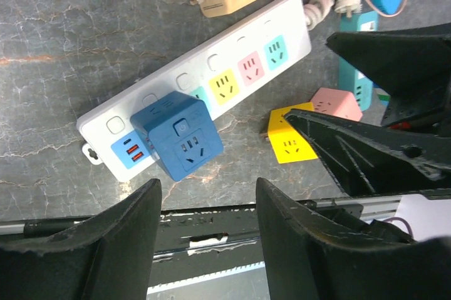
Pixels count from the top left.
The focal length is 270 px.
Find the left/right offset of the pink cube located at column 332, row 101 relative to the tips of the gripper. Report lengths in centimetres. Use a full sentence.

Centering the tool tip on the pink cube located at column 332, row 101 calls for a sideways translation of 18.6 cm right.

How far to go forward till I'm level with the pink cube located at column 332, row 101? Report lengths in centimetres. Use a full sentence.

The gripper's remaining advance to be level with the pink cube located at column 332, row 101 is 23.3 cm.

The blue cube plug located at column 172, row 122: nearer than 16 cm to the end effector's fingertips? Reply YES or NO.

YES

Robot, how far forward along the tool axis is the yellow plug located at column 292, row 149 from your fingertips? Report lengths in centimetres. Use a full sentence.

The fingertips would draw level with the yellow plug located at column 292, row 149 after a forward move of 15.3 cm.

Quick one: lateral offset from the jaws to the yellow plug located at column 292, row 149? Report lengths in centimetres. Use a full sentence.

The sideways correction needed to align the end effector with the yellow plug located at column 292, row 149 is 11.3 cm right.

